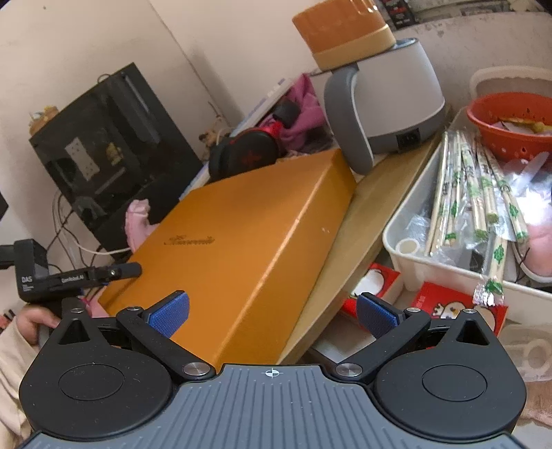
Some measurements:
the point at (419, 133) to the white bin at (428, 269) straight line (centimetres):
18.4
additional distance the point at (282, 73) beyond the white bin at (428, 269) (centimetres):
39.7
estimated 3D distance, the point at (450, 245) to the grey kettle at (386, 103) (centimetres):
17.8
